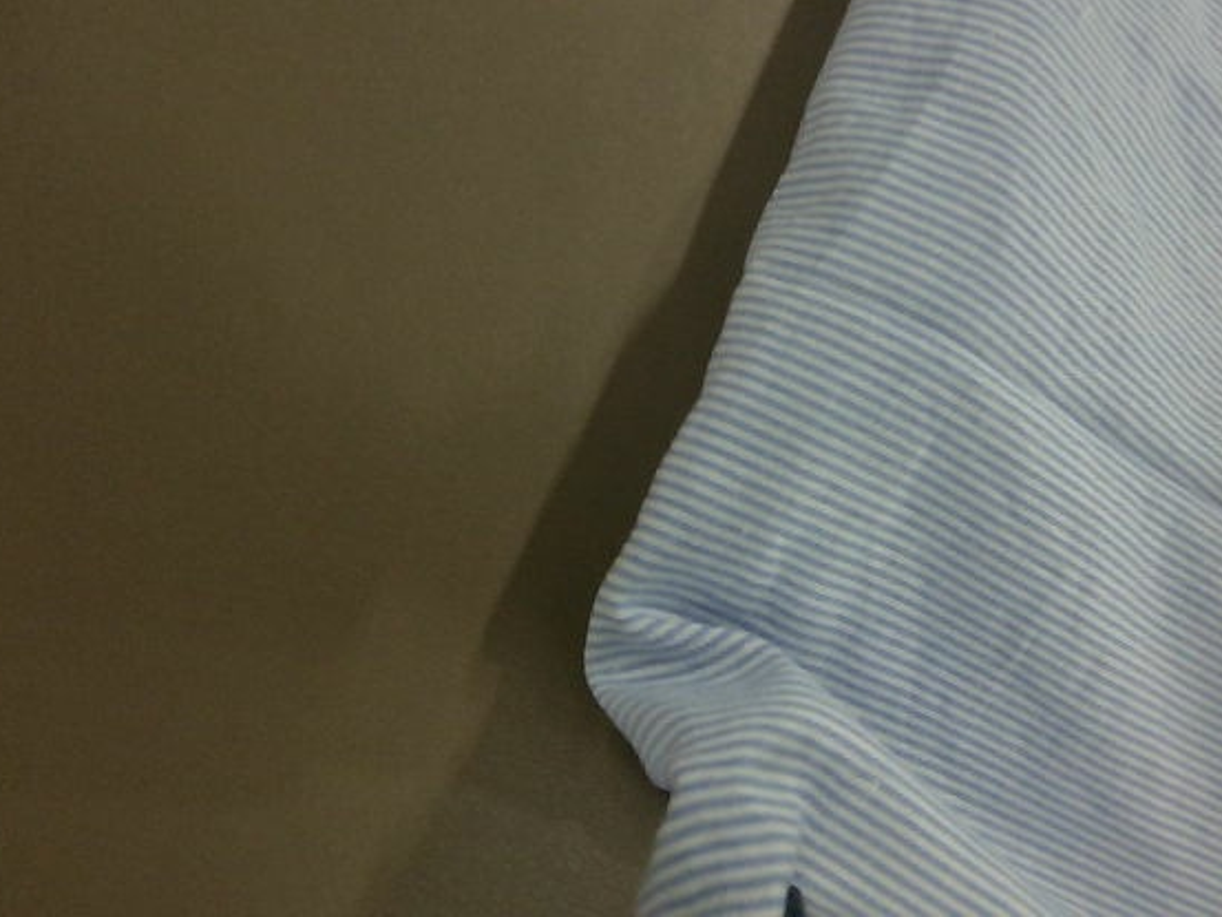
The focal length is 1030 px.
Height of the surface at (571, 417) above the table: 0.0 centimeters
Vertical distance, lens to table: 17.6 centimeters
